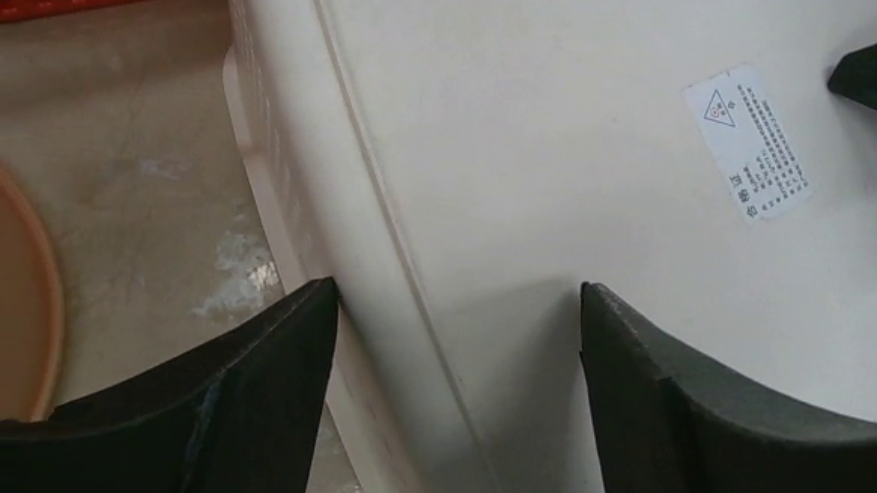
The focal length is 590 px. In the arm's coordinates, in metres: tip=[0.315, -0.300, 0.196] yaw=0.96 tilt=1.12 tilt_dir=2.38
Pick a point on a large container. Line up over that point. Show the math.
Large container: pixel (479, 23)
Going straight down, the gripper lands at: (458, 297)
Gap right in the picture ≈ 0.001 m
Gap up in the picture ≈ 0.072 m
Picture right, in the arm's axes = (cos(yaw), sin(yaw)) = (cos(0.96), sin(0.96)) = (0.574, 0.819)
Picture up, in the arm's axes = (-sin(yaw), cos(yaw)) = (-0.819, 0.574)
Move = gap right * picture right + gap up * picture up = 0.001 * (0.574, 0.819) + 0.072 * (-0.819, 0.574) = (-0.058, 0.042) m
Goal = tip + move = (0.315, -0.300) + (-0.058, 0.042) = (0.257, -0.258) m
Length of the move = sqrt((-0.058)^2 + 0.042^2) = 0.072 m
Lined up before moving (within 0.02 m)? 0.072 >= 0.02, so no
